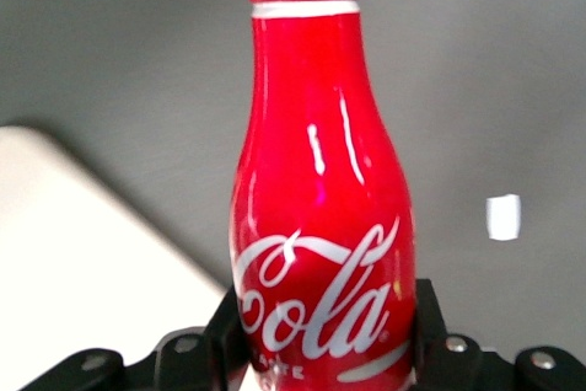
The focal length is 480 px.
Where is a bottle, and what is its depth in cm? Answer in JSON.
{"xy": [322, 225], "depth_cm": 9.9}
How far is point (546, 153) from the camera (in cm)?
29.1
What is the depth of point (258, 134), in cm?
10.4
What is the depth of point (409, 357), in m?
0.122
